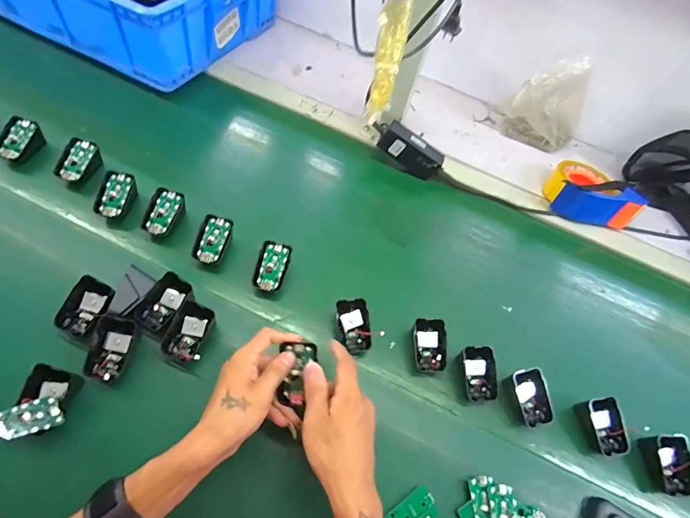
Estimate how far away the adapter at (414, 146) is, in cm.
67.9
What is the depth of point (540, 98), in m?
0.708
